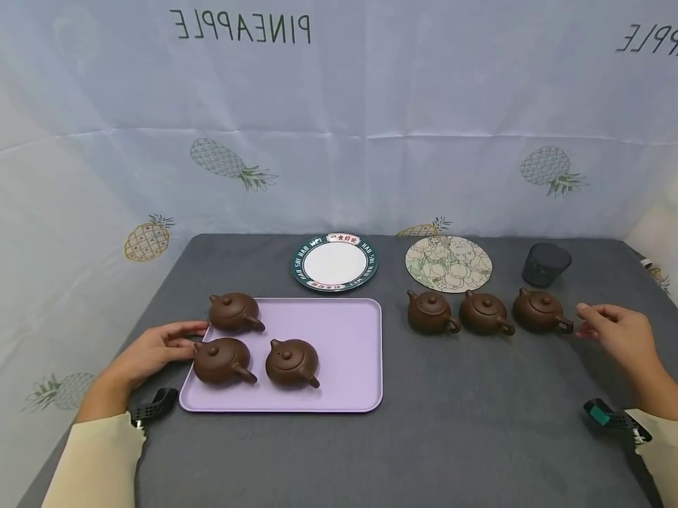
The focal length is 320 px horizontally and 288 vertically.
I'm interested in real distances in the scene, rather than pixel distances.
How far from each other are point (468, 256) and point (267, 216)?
454mm

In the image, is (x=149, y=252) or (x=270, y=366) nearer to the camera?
(x=270, y=366)

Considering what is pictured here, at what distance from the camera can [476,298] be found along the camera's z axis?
548 millimetres

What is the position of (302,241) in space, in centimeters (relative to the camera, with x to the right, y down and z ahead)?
(-8.3, -3.1, 76.1)

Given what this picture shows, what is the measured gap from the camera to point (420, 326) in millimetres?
564

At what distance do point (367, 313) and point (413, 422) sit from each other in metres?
0.203

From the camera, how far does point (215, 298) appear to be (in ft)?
1.956

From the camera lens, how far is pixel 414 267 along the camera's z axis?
675mm

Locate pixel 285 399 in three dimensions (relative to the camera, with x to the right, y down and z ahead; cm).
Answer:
(-7.9, 24.2, 49.7)

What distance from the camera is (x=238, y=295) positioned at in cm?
59.1

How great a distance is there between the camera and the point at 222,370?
0.498 meters

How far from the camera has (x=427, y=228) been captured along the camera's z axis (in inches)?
28.85

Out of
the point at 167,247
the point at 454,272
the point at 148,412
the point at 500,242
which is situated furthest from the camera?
the point at 167,247

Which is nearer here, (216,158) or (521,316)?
(521,316)

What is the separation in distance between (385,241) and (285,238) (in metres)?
0.235

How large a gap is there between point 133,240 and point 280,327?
41.7cm

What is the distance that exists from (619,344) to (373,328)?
1.154 feet

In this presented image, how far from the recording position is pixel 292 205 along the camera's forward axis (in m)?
0.708

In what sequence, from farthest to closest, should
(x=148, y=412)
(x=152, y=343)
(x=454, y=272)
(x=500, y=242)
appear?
(x=500, y=242)
(x=454, y=272)
(x=152, y=343)
(x=148, y=412)

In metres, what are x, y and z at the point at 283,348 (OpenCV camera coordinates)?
(-0.082, 0.160, 0.504)

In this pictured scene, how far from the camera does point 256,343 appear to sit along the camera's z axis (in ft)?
1.885

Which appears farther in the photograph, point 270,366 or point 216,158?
point 216,158

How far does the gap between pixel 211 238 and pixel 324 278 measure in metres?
0.324
